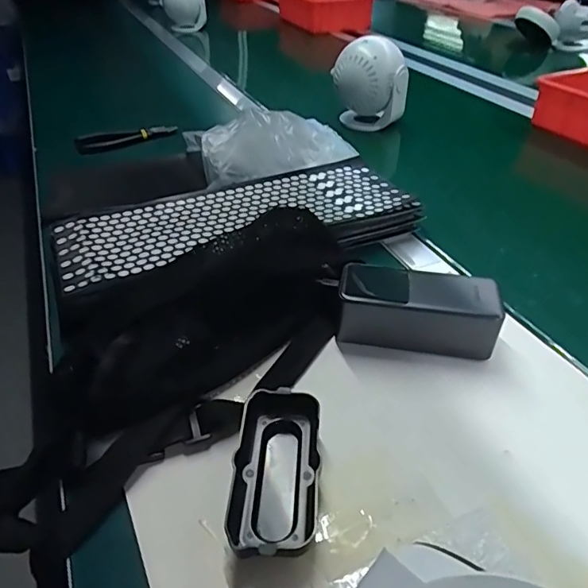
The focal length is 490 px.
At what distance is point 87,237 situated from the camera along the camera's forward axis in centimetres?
48.3

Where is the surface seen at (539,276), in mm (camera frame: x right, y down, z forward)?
(454, -32, 912)

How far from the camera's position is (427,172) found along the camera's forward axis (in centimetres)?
90.5

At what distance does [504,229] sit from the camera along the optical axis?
3.048 feet

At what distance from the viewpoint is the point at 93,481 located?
32.2 cm

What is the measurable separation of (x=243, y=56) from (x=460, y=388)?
2.023 metres

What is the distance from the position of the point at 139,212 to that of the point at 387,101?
1.512 ft

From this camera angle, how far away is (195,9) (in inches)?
54.49

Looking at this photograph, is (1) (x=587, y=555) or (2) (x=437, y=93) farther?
(2) (x=437, y=93)

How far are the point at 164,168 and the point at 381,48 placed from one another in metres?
0.385

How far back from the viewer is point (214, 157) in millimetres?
582

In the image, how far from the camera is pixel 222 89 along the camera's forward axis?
225.6 centimetres

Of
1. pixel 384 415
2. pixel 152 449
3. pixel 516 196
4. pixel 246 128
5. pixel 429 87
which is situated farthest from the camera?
pixel 516 196

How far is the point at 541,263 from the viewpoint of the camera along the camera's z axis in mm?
903

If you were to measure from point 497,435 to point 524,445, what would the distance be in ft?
0.060

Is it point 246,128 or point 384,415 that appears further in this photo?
point 246,128

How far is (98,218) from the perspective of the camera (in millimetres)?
507

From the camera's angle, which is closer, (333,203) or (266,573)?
(266,573)

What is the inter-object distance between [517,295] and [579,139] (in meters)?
0.305

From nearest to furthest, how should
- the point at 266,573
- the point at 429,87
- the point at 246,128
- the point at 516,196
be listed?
the point at 266,573 → the point at 246,128 → the point at 429,87 → the point at 516,196

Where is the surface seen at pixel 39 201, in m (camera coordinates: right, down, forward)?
(-0.318, -0.116, 0.617)

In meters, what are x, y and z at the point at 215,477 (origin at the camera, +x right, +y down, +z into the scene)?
(-0.052, 0.121, 0.326)

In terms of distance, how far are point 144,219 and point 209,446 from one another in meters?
0.268
